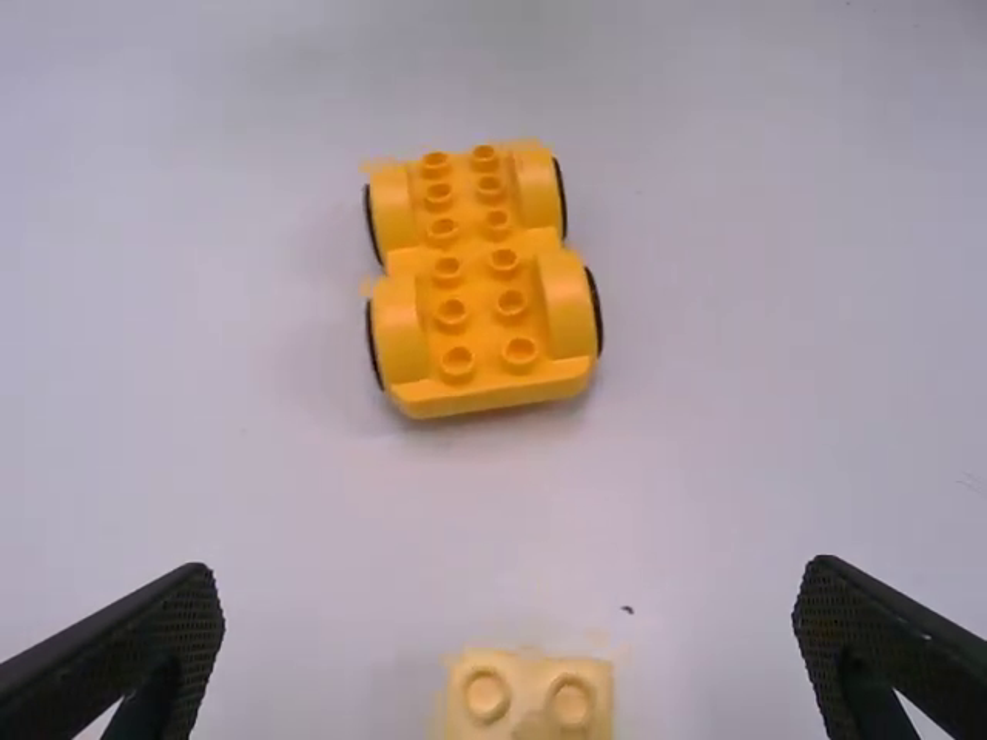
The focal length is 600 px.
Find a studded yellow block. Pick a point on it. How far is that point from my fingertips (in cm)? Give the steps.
Where the fingertips would meet: pixel (509, 594), depth ≈ 9.5 cm
Studded yellow block: pixel (485, 309), depth ≈ 16.6 cm
Forward = object depth - fingertip depth = 16.6 - 9.5 = 7.1 cm
Right of the fingertips ≈ -0.6 cm
Down from the fingertips ≈ -5.3 cm
Total distance = sqrt(forward^2 + right^2 + down^2) = sqrt(7.1^2 + (-0.6)^2 + (-5.3)^2) = 8.9 cm
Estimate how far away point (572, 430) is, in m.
0.17
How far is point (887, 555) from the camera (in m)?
0.14
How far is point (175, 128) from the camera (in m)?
0.25
